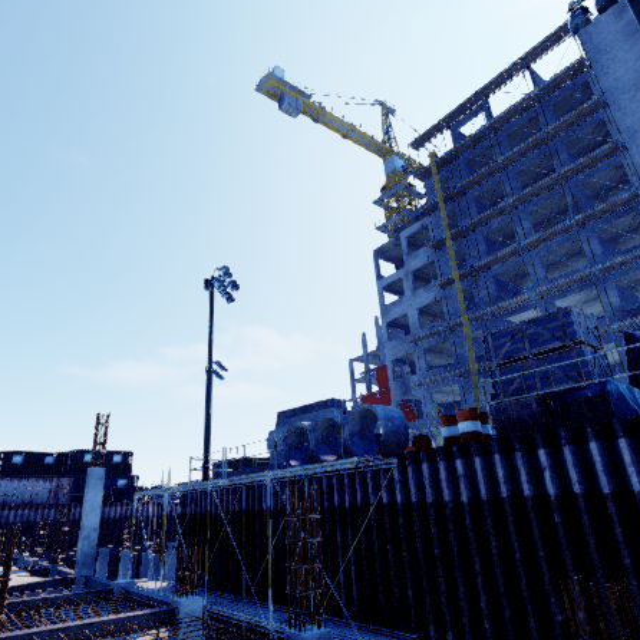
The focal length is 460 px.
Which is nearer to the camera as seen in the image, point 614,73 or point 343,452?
point 343,452

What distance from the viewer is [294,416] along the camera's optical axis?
75.9ft

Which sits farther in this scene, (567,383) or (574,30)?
(574,30)

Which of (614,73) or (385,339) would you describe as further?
(385,339)

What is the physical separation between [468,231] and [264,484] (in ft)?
103

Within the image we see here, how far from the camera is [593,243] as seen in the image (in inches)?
1303

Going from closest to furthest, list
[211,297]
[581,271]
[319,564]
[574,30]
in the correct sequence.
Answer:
[319,564]
[574,30]
[211,297]
[581,271]

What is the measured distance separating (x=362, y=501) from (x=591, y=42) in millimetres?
39978

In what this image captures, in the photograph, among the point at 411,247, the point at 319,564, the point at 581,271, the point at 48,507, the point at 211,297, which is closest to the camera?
the point at 319,564

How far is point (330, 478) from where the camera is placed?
48.0ft

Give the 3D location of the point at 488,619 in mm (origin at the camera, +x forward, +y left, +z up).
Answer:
(9973, -3488, -6240)

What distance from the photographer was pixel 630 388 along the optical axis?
1064 cm

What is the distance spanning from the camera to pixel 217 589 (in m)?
18.2

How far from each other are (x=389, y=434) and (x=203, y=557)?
1128cm

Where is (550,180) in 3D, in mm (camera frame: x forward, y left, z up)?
(34973, -17105, 10483)

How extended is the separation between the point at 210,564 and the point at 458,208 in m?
35.7

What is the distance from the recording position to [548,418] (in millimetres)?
10808

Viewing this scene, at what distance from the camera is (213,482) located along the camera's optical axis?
60.8 ft

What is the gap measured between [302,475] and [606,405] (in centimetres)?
942

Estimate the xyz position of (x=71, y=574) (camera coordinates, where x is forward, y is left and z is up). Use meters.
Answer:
(19.95, 10.98, -11.18)

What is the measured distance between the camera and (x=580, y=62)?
115ft

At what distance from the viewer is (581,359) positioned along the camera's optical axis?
10.4 meters

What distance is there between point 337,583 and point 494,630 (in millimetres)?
4946
